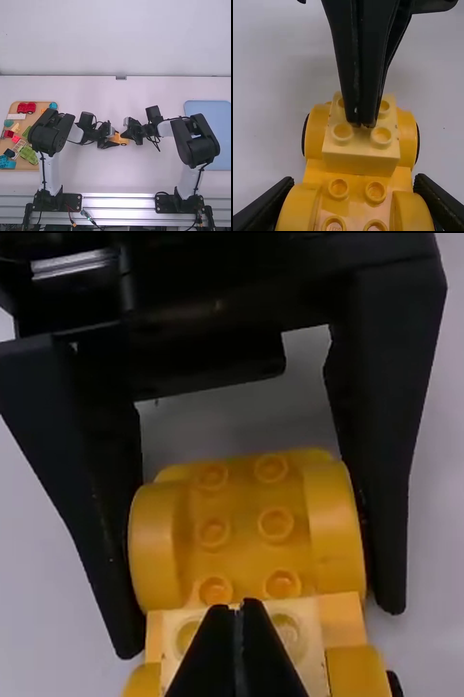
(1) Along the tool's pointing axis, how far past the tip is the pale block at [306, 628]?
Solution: 0.007 meters
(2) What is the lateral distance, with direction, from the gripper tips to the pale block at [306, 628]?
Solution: 0.014 meters to the right
